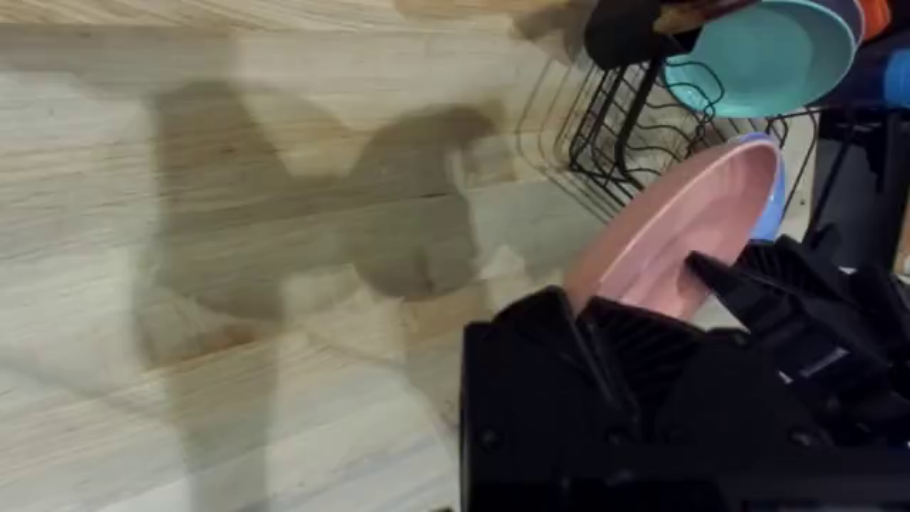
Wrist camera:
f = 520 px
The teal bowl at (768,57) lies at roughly 563 mm from the camera.
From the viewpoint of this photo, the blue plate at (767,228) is 696 mm away.
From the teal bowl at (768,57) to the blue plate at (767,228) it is 236 mm.
